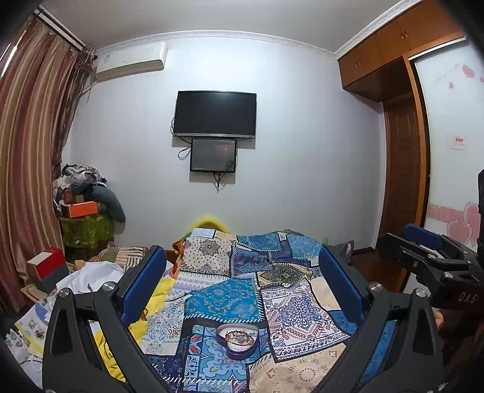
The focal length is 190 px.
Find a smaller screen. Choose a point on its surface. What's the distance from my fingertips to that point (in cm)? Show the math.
Where the fingertips would meet: at (242, 243), depth ≈ 13.1 cm
Smaller screen: at (213, 155), depth ≈ 155.8 cm
Forward = object depth − fingertip depth = 155.8 − 13.1 = 142.7 cm
Right of the fingertips ≈ -24.8 cm
Down from the fingertips ≈ -37.6 cm
Straight-line distance = √(forward² + right² + down²) = √(142.7² + (-24.8)² + (-37.6)²) = 149.6 cm
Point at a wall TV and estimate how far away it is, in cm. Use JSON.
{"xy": [215, 114], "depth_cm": 152.1}
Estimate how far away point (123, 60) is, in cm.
124.2
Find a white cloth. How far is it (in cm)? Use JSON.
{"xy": [94, 272], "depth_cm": 64.4}
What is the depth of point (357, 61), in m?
1.298
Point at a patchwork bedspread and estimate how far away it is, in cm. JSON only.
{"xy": [224, 299], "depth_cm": 49.4}
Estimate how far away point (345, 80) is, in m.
1.623
